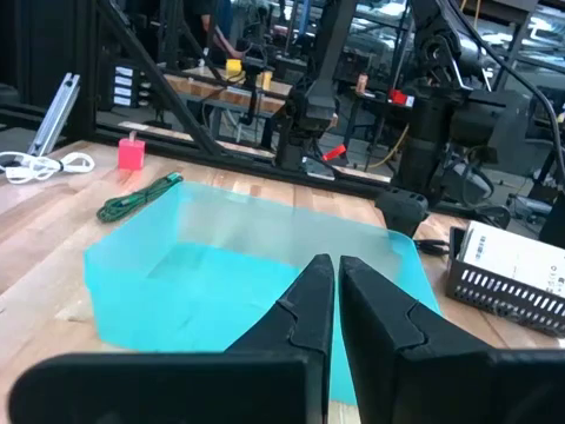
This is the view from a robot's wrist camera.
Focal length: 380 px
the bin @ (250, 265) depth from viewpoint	418 mm
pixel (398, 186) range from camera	486 mm
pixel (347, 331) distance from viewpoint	92 mm
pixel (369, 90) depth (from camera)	4099 mm
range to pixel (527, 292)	384 mm
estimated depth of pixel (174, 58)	1847 mm
